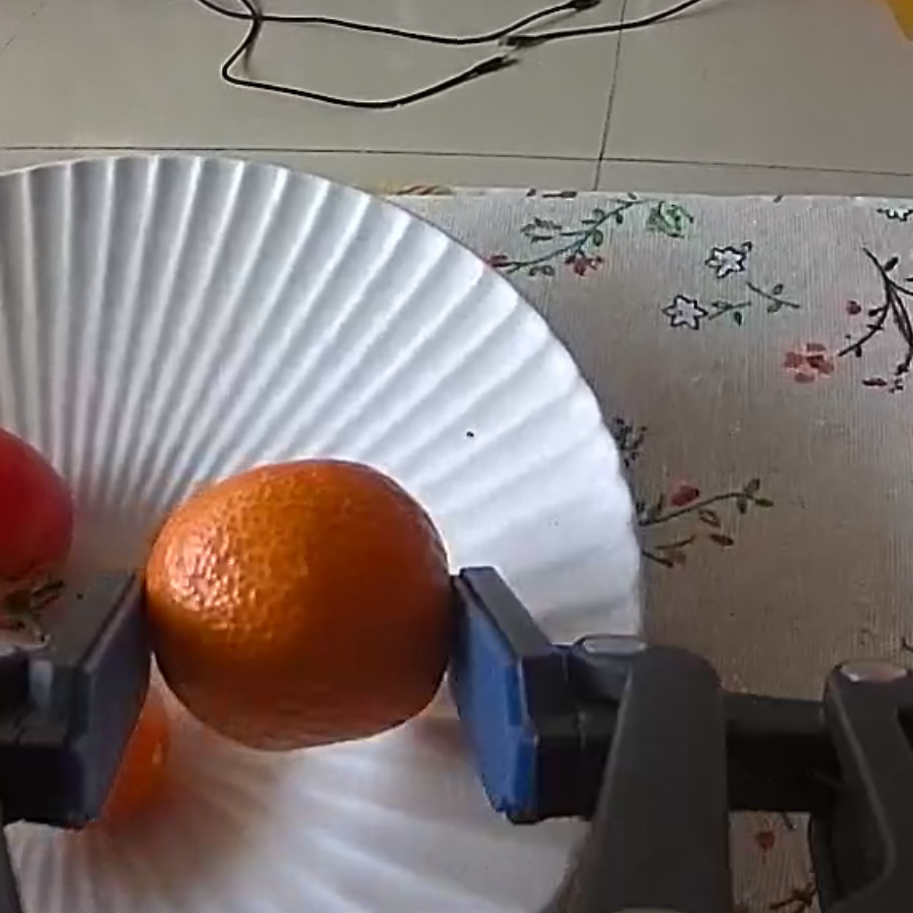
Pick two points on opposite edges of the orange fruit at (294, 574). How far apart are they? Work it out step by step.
Actual size: about 3.2 cm
Edge pixels: (274, 466), (326, 742)
Apparent size = sqrt((326 - 274)^2 + (742 - 466)^2) = 281 px
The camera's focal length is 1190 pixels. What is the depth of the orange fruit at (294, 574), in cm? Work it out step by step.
Distance = focal length * actual size / apparent size = 1190 * 3.2 / 281 = 13.6 cm
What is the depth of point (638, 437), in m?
0.224
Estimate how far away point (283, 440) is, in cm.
22.1
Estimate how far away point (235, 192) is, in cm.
24.2
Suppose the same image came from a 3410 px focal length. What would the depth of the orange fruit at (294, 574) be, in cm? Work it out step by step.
Distance = focal length * actual size / apparent size = 3410 * 3.2 / 281 = 38.8 cm
